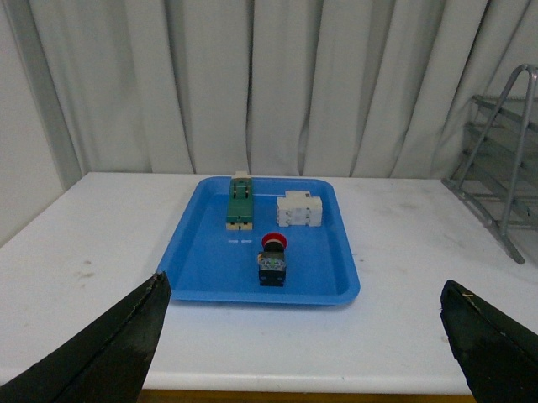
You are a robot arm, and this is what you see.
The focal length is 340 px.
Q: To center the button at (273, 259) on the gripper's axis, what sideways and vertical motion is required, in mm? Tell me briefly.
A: It's 2 mm to the left and 222 mm down.
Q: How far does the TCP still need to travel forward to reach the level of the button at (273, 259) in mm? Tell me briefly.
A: Still 282 mm.
